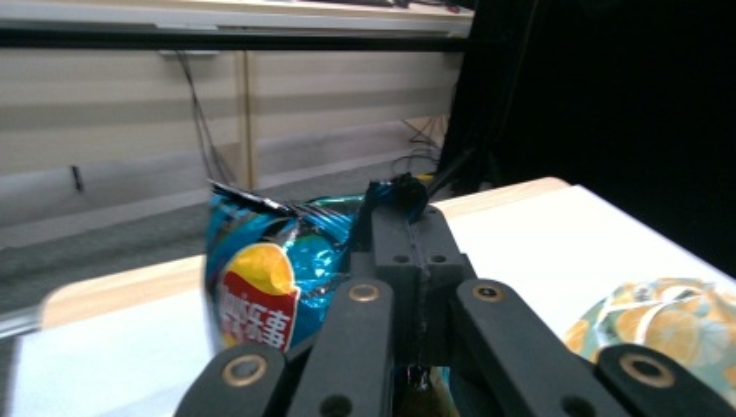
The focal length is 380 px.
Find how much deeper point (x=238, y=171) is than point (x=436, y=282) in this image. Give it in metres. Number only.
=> 1.52
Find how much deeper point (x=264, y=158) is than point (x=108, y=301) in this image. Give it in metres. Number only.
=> 1.46
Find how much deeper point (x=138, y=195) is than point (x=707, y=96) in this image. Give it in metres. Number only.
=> 0.38
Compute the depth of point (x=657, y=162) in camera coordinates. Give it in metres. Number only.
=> 1.26
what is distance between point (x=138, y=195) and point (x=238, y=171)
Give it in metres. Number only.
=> 0.40
